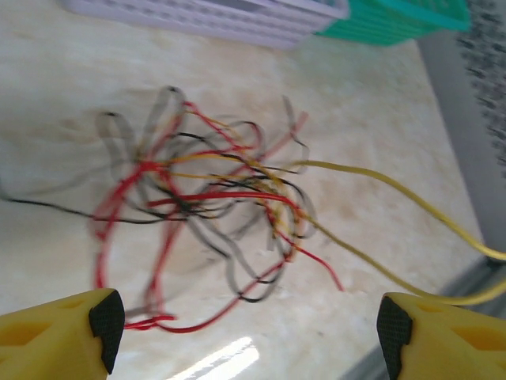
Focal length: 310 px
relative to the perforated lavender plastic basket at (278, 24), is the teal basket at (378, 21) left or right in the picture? Right
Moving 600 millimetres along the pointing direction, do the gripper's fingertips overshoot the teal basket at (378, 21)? Yes
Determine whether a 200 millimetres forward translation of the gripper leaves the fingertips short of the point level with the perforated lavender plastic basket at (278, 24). Yes
